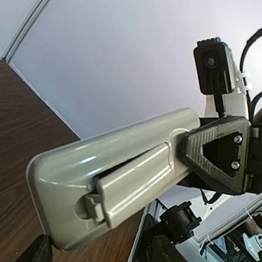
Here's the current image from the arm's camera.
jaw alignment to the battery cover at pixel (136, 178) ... 17 millimetres to the right, then 23 millimetres up
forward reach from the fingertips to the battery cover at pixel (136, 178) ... 24 millimetres
